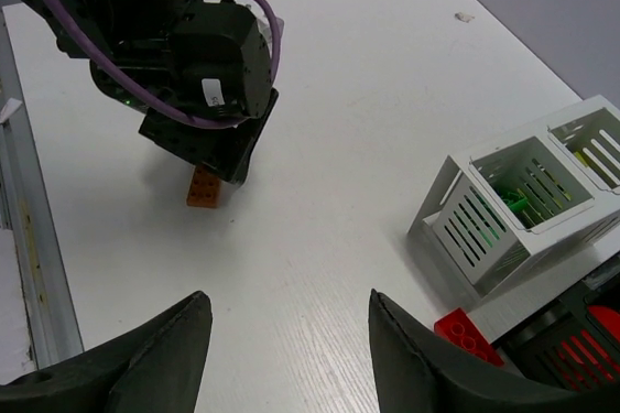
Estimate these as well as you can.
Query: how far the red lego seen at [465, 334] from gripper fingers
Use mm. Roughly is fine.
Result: 302 millimeters
